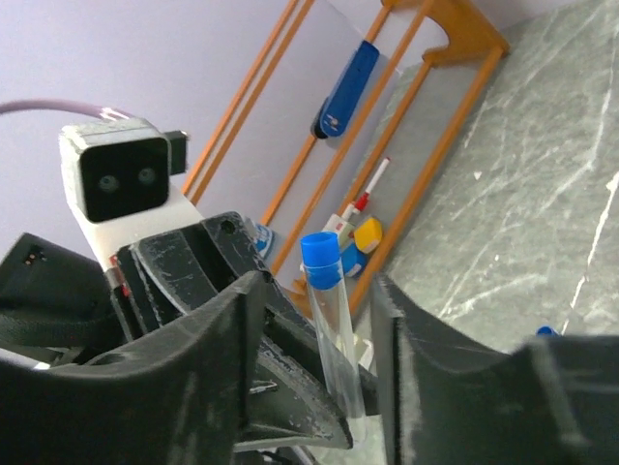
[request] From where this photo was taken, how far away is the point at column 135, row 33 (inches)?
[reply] That's 26.6in.
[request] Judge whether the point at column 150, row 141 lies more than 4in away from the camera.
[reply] Yep.
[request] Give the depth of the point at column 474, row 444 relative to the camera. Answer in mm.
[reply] Depth: 55mm.
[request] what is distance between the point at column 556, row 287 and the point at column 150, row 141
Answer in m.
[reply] Roughly 0.380m in a straight line.
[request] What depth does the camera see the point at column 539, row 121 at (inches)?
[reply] About 19.7in.
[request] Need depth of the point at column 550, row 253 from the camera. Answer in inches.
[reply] Maybe 16.2in.
